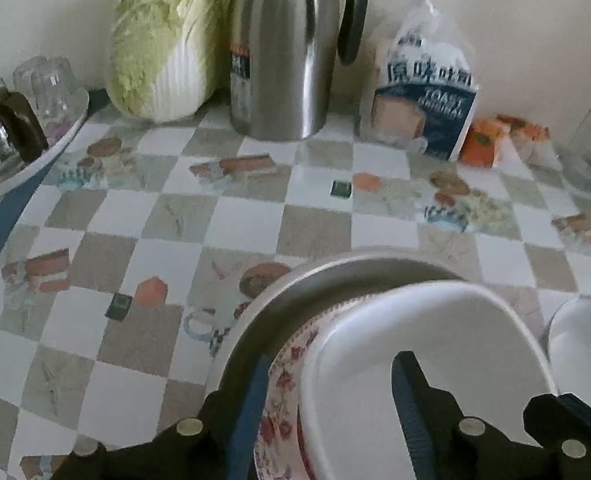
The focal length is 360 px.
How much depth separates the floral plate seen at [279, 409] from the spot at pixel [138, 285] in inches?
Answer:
4 inches
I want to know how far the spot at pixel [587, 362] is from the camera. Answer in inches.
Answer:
9 inches
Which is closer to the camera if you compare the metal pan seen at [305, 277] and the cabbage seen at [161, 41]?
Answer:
the metal pan
